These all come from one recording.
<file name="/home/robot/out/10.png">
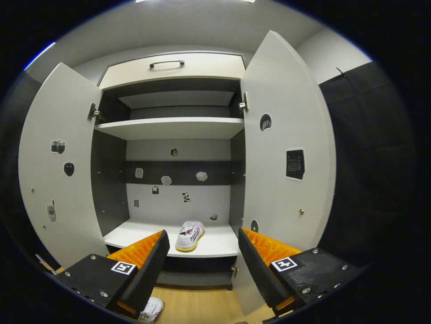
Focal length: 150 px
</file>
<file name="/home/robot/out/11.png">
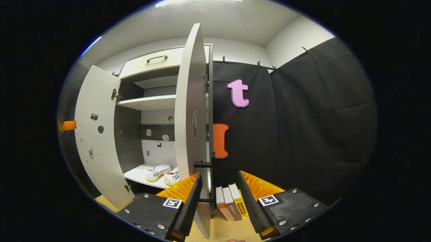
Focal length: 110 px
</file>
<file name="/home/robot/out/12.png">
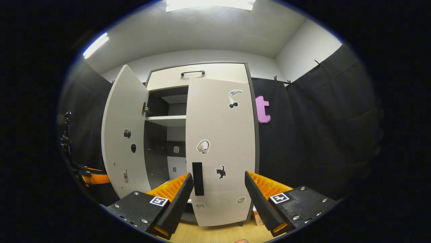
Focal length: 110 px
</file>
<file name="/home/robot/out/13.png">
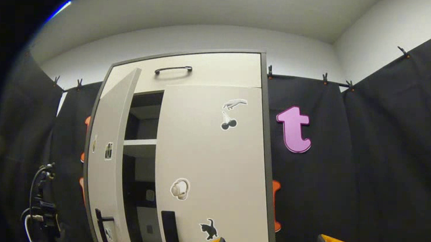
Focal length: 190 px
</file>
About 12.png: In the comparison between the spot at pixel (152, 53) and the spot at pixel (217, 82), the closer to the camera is the spot at pixel (217, 82).
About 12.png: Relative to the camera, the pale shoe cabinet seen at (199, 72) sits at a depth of 18.6 in.
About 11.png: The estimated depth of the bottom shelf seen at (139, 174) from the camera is 17.0 in.
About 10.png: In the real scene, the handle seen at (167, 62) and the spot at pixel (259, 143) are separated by 17.0 in, point to point.
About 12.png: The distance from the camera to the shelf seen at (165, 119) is 18.9 in.
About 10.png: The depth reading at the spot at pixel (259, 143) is 11.6 in.
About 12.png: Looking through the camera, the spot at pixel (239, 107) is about 16.6 in away.
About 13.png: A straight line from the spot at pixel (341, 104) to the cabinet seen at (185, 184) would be 42.0 in long.
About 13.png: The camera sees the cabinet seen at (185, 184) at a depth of 16.2 in.
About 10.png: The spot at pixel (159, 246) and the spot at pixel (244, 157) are 14.1 in apart.
